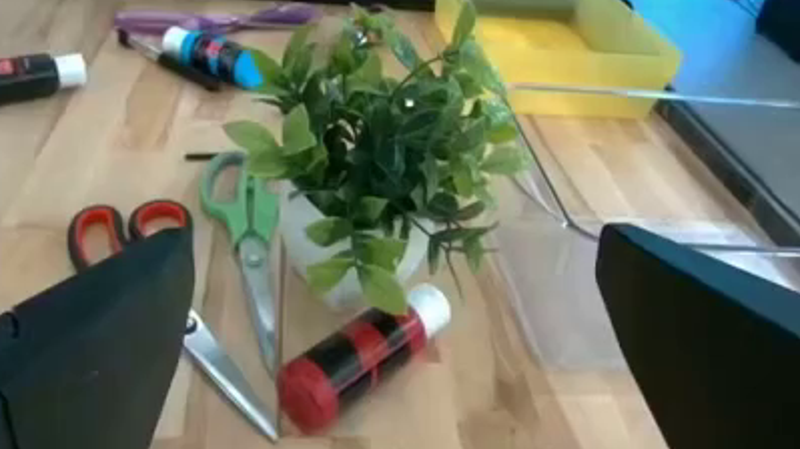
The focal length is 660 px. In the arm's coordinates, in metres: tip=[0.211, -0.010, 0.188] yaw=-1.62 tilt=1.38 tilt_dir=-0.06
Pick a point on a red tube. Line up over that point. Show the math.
Red tube: pixel (359, 351)
Going straight down, the gripper lands: below the picture
Gap right in the picture ≈ 0.005 m
Gap up in the picture ≈ 0.133 m
Picture right, in the arm's axes = (cos(yaw), sin(yaw)) = (cos(-1.62), sin(-1.62)) = (-0.049, -0.999)
Picture up, in the arm's axes = (-sin(yaw), cos(yaw)) = (0.999, -0.049)
Move = gap right · picture right + gap up · picture up = 0.005 · (-0.049, -0.999) + 0.133 · (0.999, -0.049) = (0.133, -0.012) m
Target = tip + move = (0.211, -0.010) + (0.133, -0.012) = (0.344, -0.022) m
Length of the move = √(0.133² + (-0.012)²) = 0.134 m
Lined up to begin with (within 0.02 m)? 0.134 ≥ 0.02, so no
